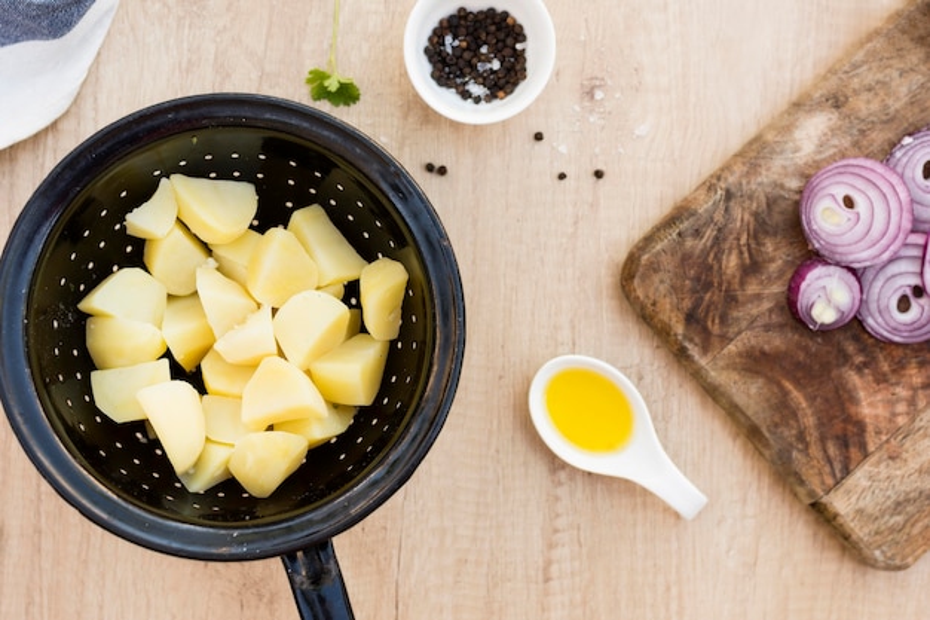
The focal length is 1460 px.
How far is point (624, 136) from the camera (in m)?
0.816
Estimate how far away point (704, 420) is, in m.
0.822
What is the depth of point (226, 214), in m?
0.729
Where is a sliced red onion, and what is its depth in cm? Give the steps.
Position in the image: (856, 211)
Opposite edges: (801, 205), (912, 219)
Apparent size = sqrt((912 - 801)**2 + (219 - 205)**2) = 112 px
True size ~ 6.1 cm
Depth = focal length * true size / apparent size = 1460 * 6.1 / 112 = 79.5 cm
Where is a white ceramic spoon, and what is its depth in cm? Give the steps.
Position in the image: (630, 454)
Opposite edges: (537, 373), (700, 510)
Apparent size = sqrt((700 - 537)**2 + (510 - 373)**2) = 213 px
True size ~ 11.7 cm
Depth = focal length * true size / apparent size = 1460 * 11.7 / 213 = 80.2 cm
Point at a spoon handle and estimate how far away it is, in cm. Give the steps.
Position in the image: (672, 486)
Opposite edges: (649, 467), (700, 510)
Apparent size = sqrt((700 - 649)**2 + (510 - 467)**2) = 67 px
True size ~ 3.7 cm
Depth = focal length * true size / apparent size = 1460 * 3.7 / 67 = 80.6 cm
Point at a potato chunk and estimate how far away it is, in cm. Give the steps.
Position in the image: (176, 421)
Opposite edges: (162, 384), (192, 466)
Apparent size = sqrt((192 - 162)**2 + (466 - 384)**2) = 87 px
True size ~ 4.2 cm
Depth = focal length * true size / apparent size = 1460 * 4.2 / 87 = 70.5 cm
